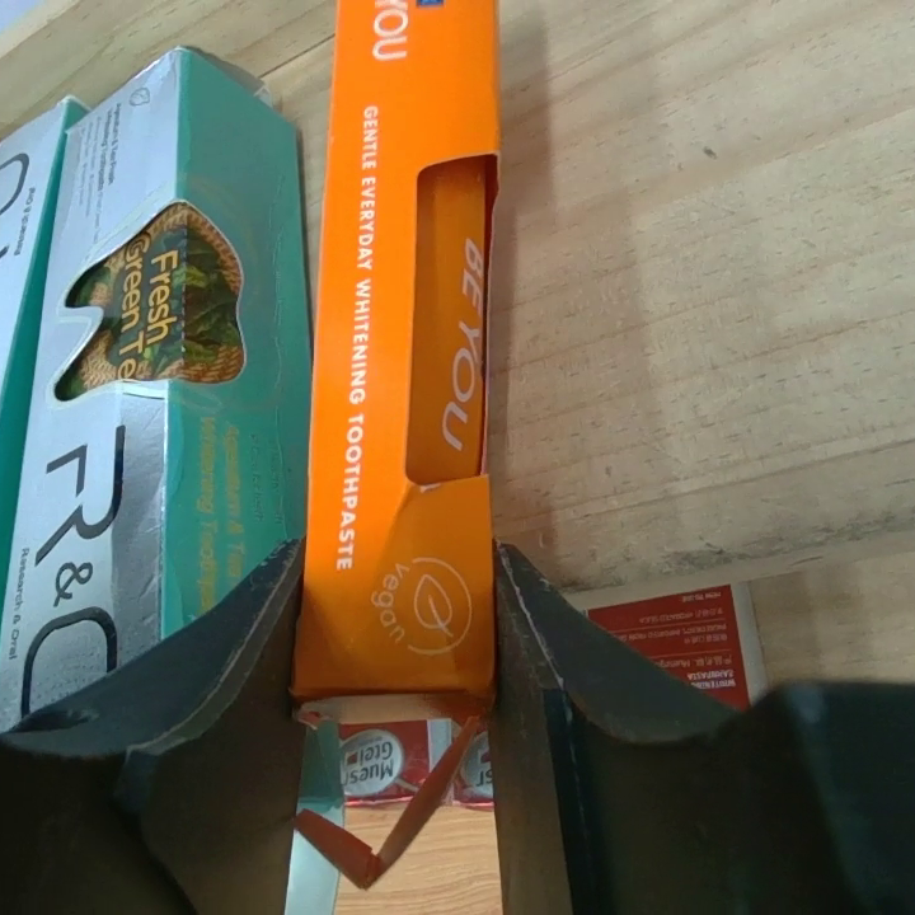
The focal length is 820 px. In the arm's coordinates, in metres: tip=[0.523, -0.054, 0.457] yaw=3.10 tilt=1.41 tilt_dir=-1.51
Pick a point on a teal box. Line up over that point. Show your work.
Teal box: pixel (186, 383)
Spot straight below the gripper: (444, 579)
Error right in the image ~ -0.038 m
Error up in the image ~ 0.037 m
Image right, in the arm's axes = (cos(yaw), sin(yaw)) = (cos(3.10), sin(3.10)) = (-0.999, 0.042)
Image up, in the arm's axes = (-sin(yaw), cos(yaw)) = (-0.042, -0.999)
Move = error right * image right + error up * image up = -0.038 * (-0.999, 0.042) + 0.037 * (-0.042, -0.999) = (0.036, -0.039) m
Target = tip + move = (0.523, -0.054) + (0.036, -0.039) = (0.559, -0.093) m
Distance to move = sqrt(0.036**2 + (-0.039)**2) = 0.053 m
Lined up before moving (within 0.02 m)? 0.053 >= 0.02, so no
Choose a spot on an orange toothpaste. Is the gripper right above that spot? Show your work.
Orange toothpaste: pixel (403, 287)
Spot straight below the gripper: (444, 579)
Error right in the image ~ 0.025 m, ignoring height (the point only appears left of the landing spot because of the viewpoint)
Error up in the image ~ 0.024 m
Image right, in the arm's axes = (cos(yaw), sin(yaw)) = (cos(3.10), sin(3.10)) = (-0.999, 0.042)
Image up, in the arm's axes = (-sin(yaw), cos(yaw)) = (-0.042, -0.999)
Move = error right * image right + error up * image up = 0.025 * (-0.999, 0.042) + 0.024 * (-0.042, -0.999) = (-0.026, -0.023) m
Target = tip + move = (0.523, -0.054) + (-0.026, -0.023) = (0.497, -0.077) m
Distance to move = sqrt((-0.026)**2 + (-0.023)**2) = 0.035 m
Lined up (within 0.02 m)? 0.035 >= 0.02, so no
